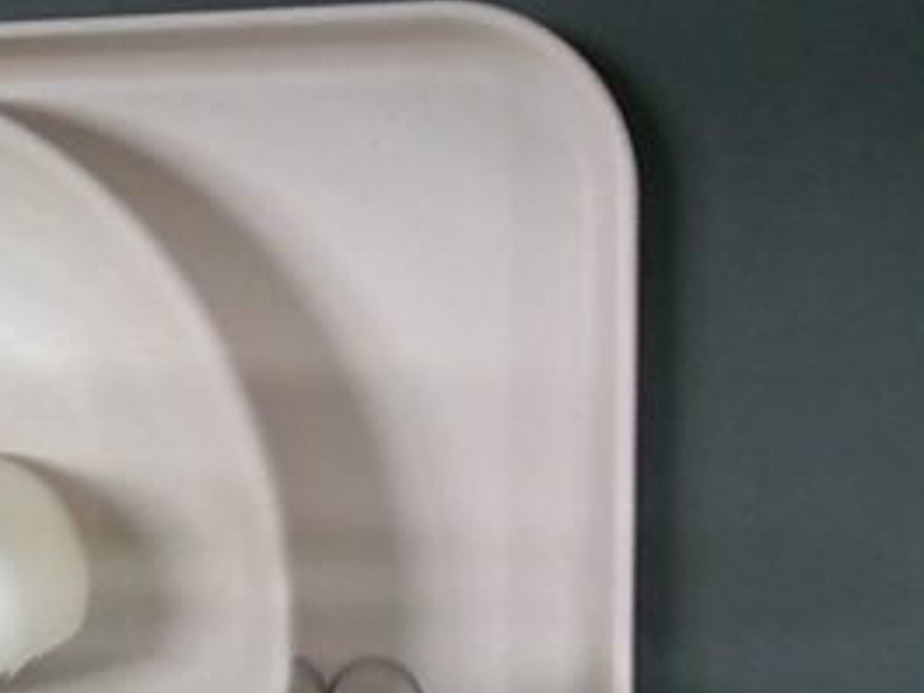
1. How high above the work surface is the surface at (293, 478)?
It's 0.000 m up.
